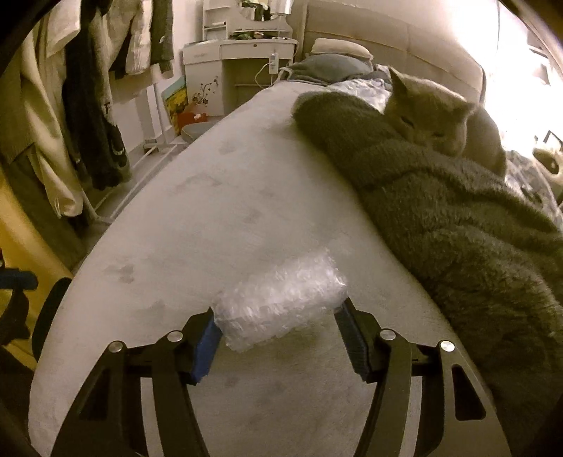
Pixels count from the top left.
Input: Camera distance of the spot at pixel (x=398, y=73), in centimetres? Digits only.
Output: 16.1
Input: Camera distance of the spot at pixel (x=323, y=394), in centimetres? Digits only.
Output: 10.0
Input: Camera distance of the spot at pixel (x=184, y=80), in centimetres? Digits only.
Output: 114.1
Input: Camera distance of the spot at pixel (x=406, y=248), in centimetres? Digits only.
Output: 15.9
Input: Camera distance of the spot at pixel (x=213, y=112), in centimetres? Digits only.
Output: 134.8
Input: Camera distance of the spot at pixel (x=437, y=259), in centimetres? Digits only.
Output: 13.5
